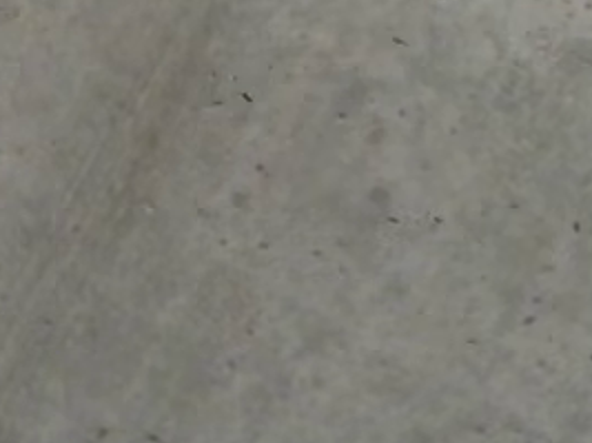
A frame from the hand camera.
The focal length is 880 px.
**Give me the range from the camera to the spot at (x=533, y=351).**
61.8 cm

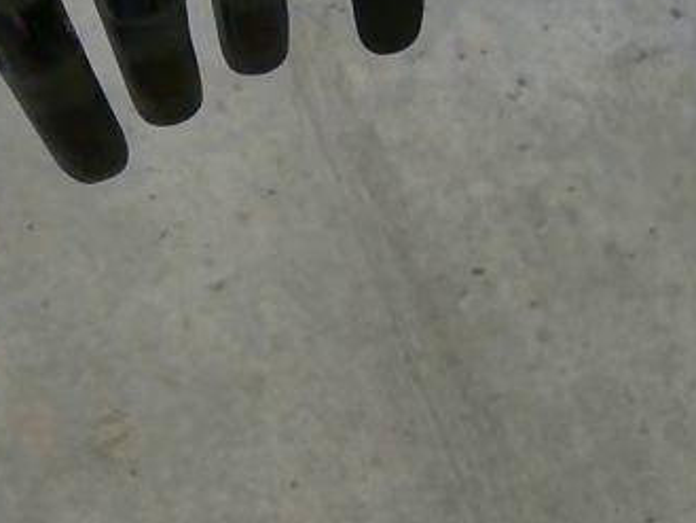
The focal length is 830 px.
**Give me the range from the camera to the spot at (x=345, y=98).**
73.7 cm

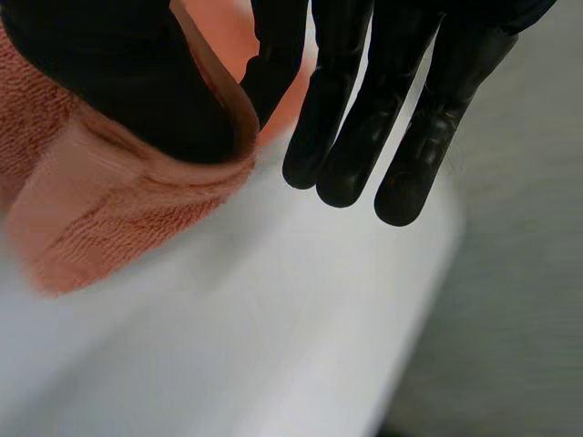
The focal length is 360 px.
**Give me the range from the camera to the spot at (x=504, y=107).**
55.2 cm

